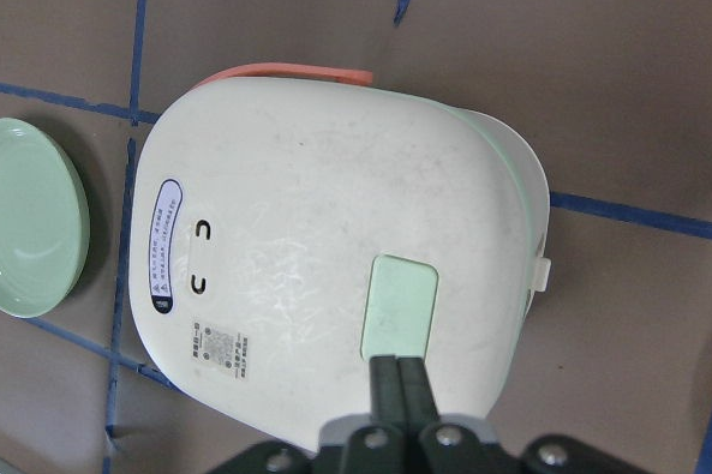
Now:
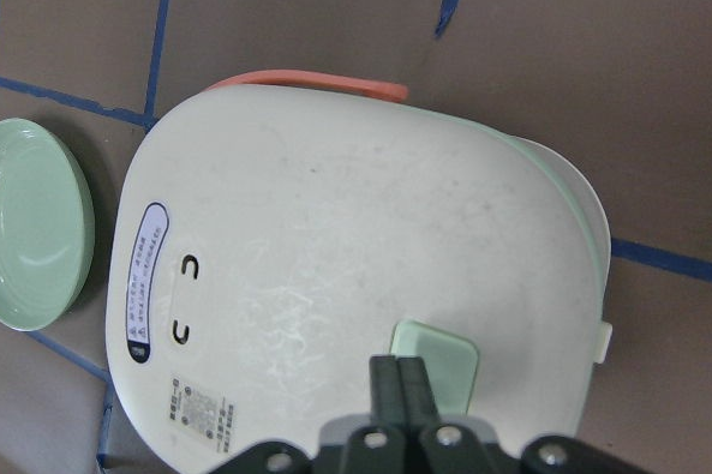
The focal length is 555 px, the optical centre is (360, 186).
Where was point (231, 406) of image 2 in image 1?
[245, 338]
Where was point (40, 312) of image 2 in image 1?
[40, 300]
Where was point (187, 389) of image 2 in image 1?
[207, 330]
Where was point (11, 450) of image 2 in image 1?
[20, 432]
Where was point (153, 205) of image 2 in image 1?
[167, 182]
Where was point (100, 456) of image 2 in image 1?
[108, 427]
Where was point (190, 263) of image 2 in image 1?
[203, 227]
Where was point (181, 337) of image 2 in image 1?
[199, 288]
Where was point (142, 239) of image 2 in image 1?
[159, 210]
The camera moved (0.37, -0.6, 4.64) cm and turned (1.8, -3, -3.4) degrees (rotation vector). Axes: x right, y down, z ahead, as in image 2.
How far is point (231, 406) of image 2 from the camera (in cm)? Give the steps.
In image 1: (245, 338)
Lens distortion: small
With the camera's turn undone = (245, 338) rotated by (-1.8, 3, 3.4) degrees = (265, 349)
Shift in y = 349 - 406 = -57 px
Pixels from centre = 349 - 186 = 163 px
Depth = (focal length * move down - pixels from centre * move ahead) / shift = (555 * (-0.6) - 163 * 4.64) / (-57) = (-333 - 756.32) / (-57) = -1089.32 / (-57) = 19.1 cm
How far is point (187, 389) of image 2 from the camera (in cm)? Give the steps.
In image 1: (207, 330)
Lens distortion: small
With the camera's turn undone = (207, 330) rotated by (-1.8, 3, 3.4) degrees = (228, 338)
Shift in y = 338 - 389 = -51 px
Pixels from centre = 338 - 186 = 152 px
Depth = (focal length * move down - pixels from centre * move ahead) / shift = (555 * (-0.6) - 152 * 4.64) / (-51) = (-333 - 705.28) / (-51) = -1038.28 / (-51) = 20.4 cm
